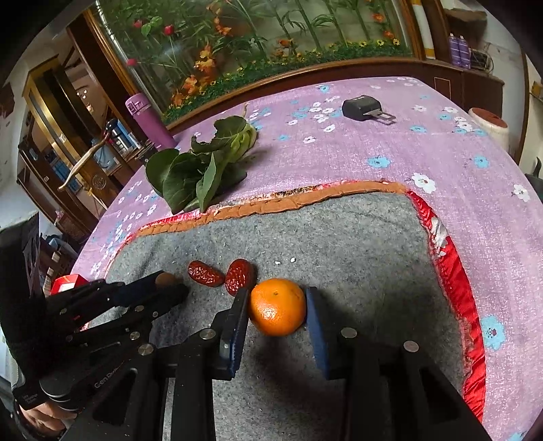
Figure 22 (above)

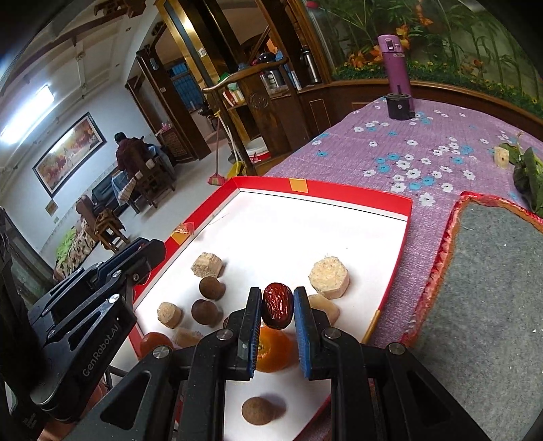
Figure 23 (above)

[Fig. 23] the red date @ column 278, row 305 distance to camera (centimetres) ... 11.0
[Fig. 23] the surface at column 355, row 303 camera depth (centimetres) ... 14.7
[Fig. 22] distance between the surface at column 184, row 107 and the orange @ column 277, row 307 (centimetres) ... 152.4
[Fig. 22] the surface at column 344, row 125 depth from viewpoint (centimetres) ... 25.3
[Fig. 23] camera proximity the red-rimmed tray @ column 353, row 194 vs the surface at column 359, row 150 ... red-rimmed tray @ column 353, row 194
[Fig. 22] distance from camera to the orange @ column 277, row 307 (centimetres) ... 10.4
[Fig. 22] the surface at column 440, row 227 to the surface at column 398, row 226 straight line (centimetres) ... 3.2
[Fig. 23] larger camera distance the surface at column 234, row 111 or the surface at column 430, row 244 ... surface at column 234, row 111
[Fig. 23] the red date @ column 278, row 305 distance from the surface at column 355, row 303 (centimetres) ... 7.3
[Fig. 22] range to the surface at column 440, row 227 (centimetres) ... 10.7
